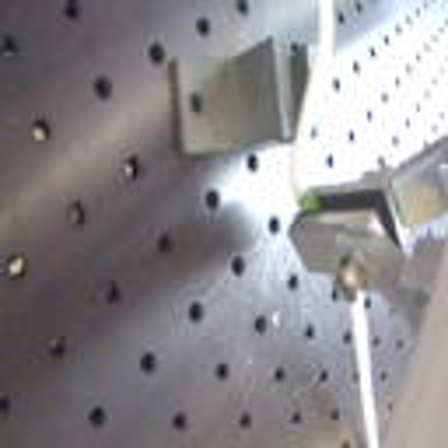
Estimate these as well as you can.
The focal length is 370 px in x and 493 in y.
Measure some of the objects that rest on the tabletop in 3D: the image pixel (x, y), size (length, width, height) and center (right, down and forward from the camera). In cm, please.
- metal angle bracket: [246, 99]; [4.9, 3.0, 2.9]; [0.8, -3.7, 14.1] cm

